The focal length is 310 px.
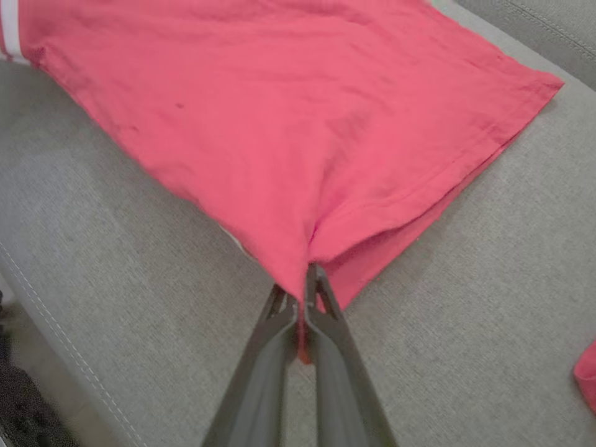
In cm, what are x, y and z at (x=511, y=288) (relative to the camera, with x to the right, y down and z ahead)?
(13.4, 4.1, 18.6)

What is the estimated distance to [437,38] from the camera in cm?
24.1

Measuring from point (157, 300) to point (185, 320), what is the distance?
0.069 ft

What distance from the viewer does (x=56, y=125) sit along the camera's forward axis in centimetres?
21.2

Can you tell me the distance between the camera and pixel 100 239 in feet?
0.610

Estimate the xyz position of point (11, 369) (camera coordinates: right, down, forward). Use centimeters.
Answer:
(-41.2, 20.9, 40.9)

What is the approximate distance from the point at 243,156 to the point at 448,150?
5.32 inches

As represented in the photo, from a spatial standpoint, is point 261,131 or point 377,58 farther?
point 377,58

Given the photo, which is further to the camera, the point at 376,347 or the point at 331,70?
the point at 331,70

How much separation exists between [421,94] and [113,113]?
0.208 m

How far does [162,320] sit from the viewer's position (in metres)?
0.172

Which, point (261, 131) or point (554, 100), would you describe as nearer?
point (261, 131)

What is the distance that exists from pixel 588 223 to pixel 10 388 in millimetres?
646

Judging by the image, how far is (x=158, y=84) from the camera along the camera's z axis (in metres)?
0.217

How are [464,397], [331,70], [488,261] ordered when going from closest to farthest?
[464,397], [488,261], [331,70]

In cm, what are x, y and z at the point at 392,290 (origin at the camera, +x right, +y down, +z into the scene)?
(5.8, 4.1, 18.5)

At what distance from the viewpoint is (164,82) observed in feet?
0.716

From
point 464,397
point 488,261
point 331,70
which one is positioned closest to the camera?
point 464,397

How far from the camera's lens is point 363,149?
7.86 inches

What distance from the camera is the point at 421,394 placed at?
0.165 m

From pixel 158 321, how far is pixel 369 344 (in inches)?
4.85

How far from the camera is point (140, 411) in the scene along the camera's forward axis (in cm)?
16.1

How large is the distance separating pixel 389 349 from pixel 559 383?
0.099 metres
